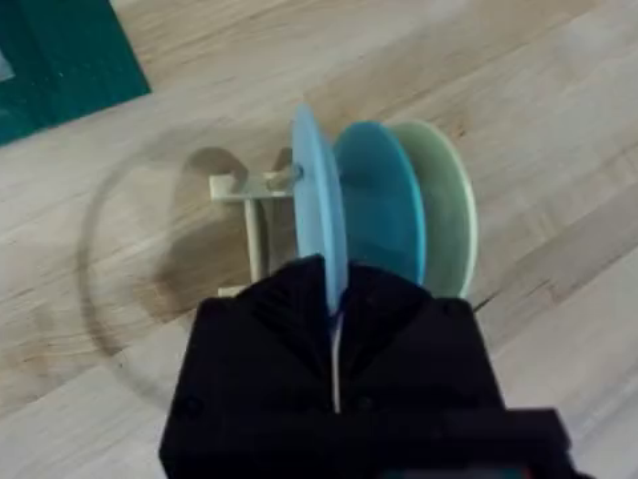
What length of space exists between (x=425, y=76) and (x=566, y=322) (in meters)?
0.21

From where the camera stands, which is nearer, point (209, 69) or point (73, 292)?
point (73, 292)

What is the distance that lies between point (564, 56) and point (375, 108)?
0.16 metres

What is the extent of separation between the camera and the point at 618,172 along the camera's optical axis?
0.38 metres

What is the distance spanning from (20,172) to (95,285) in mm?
77

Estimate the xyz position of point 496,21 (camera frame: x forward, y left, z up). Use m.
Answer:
(0.357, -0.132, 0.162)

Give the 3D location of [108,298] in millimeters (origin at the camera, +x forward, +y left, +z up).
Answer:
(290, 124, -35)

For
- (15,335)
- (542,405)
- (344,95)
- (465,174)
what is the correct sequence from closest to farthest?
(465,174), (15,335), (344,95), (542,405)

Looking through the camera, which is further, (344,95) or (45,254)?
(344,95)

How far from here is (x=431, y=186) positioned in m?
0.24

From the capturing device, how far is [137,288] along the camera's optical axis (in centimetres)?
29.3

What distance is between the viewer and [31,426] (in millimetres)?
278

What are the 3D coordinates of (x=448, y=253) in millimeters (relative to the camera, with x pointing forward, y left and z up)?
(230, -62, -7)

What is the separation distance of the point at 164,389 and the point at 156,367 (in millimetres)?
14

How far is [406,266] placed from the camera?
223 mm

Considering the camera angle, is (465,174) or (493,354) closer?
(465,174)

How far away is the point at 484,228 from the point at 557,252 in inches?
2.53

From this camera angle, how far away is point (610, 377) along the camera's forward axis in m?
0.37

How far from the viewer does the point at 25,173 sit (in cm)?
28.2

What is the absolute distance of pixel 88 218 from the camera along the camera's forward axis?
28.9 cm

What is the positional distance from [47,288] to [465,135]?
0.947ft

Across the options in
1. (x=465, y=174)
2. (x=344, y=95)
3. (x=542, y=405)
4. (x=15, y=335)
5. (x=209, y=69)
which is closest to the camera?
(x=465, y=174)

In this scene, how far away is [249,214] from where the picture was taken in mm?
304
